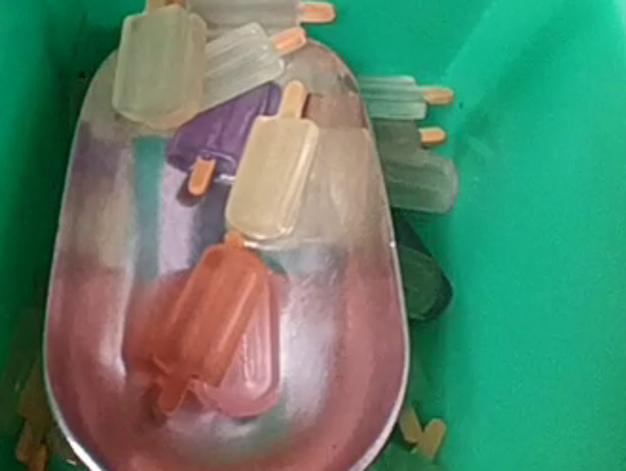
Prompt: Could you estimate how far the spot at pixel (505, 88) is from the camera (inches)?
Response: It's 5.4 inches away.

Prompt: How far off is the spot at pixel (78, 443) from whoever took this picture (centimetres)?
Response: Depth: 8.5 centimetres.

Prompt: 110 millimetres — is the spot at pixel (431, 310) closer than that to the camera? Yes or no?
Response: no

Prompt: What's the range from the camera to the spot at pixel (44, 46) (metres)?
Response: It's roughly 0.117 metres from the lens.

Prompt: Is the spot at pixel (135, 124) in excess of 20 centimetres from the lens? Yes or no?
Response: no

